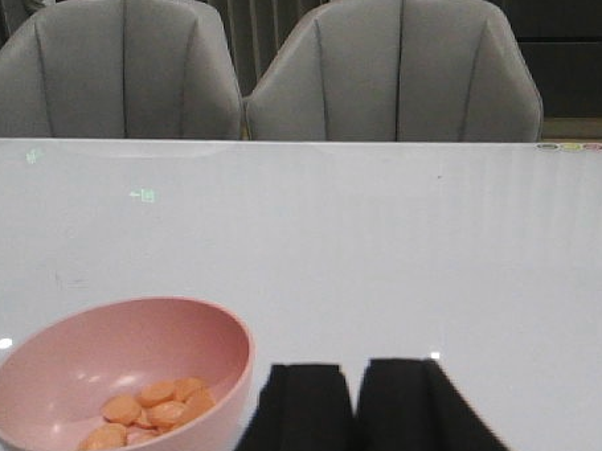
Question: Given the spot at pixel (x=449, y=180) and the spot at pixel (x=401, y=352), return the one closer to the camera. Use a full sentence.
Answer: Between the spot at pixel (x=449, y=180) and the spot at pixel (x=401, y=352), the one more in the foreground is the spot at pixel (x=401, y=352).

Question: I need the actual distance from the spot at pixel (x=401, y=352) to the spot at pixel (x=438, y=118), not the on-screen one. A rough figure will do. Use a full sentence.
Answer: Measured point to point, the spot at pixel (x=401, y=352) and the spot at pixel (x=438, y=118) are 73 cm apart.

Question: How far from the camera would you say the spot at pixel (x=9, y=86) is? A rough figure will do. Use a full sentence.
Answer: The range from the camera to the spot at pixel (x=9, y=86) is 116 cm.

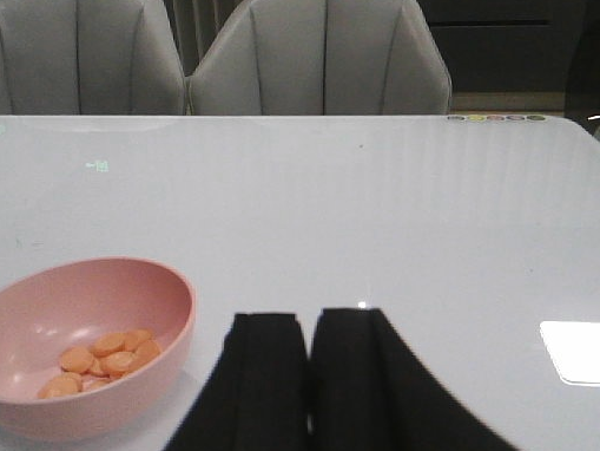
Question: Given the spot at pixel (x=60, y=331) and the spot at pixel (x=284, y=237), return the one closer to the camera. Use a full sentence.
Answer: Between the spot at pixel (x=60, y=331) and the spot at pixel (x=284, y=237), the one more in the foreground is the spot at pixel (x=60, y=331).

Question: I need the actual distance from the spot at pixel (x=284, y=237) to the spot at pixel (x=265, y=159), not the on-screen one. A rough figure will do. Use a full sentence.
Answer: Measured point to point, the spot at pixel (x=284, y=237) and the spot at pixel (x=265, y=159) are 20 cm apart.

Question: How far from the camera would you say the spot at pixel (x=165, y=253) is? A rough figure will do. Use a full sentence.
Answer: The range from the camera to the spot at pixel (x=165, y=253) is 52 cm.

